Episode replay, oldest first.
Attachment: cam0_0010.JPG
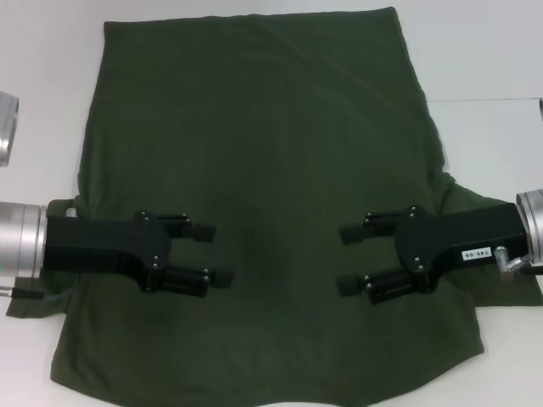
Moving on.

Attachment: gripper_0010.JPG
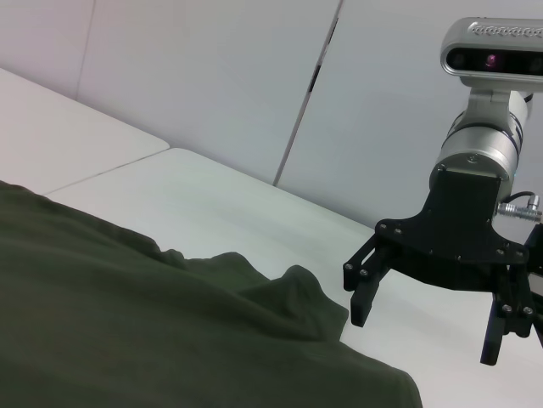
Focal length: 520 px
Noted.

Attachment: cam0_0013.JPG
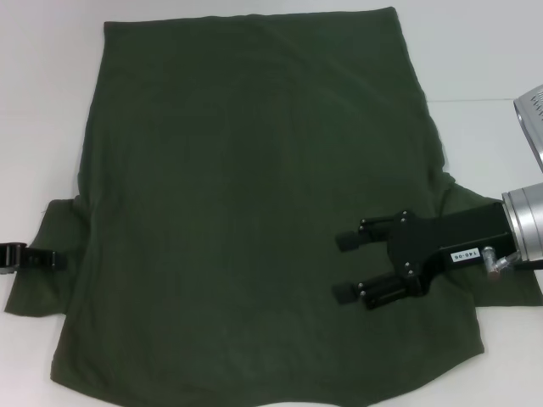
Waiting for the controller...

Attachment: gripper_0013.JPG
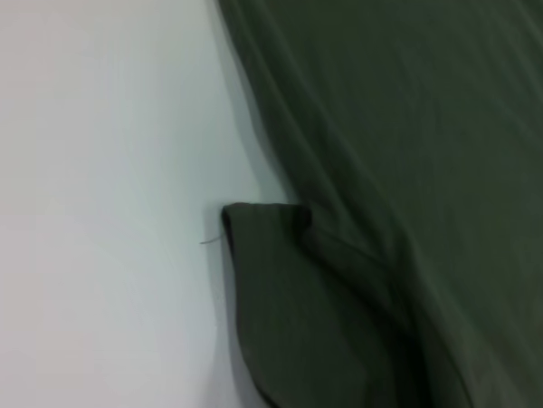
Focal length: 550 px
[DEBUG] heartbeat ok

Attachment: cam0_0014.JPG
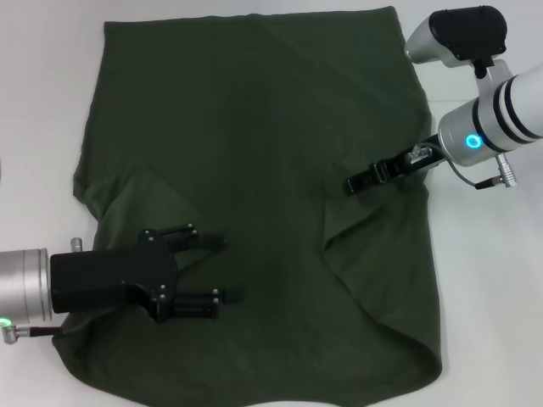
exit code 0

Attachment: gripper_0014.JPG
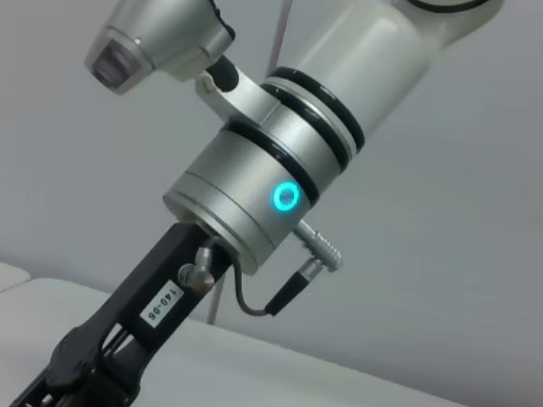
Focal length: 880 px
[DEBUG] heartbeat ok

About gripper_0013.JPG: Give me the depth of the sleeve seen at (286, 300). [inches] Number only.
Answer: 8.9
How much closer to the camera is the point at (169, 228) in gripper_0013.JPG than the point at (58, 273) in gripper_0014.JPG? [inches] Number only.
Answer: 25.5
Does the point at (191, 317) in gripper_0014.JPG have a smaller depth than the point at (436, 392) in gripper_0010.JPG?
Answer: No.
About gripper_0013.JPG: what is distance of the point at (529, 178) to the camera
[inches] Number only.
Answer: 13.9
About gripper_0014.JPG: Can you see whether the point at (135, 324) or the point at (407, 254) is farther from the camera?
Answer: point at (407, 254)
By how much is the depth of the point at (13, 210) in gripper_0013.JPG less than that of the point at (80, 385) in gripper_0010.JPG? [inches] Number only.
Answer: 5.9
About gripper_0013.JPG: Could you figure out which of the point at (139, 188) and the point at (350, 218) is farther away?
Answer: point at (350, 218)
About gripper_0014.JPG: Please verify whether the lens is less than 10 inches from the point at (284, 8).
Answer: No.
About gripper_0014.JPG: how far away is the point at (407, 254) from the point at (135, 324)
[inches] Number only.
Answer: 16.8
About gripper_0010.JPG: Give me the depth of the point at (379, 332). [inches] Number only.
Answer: 20.8
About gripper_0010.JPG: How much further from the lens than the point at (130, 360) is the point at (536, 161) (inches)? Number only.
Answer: 13.9
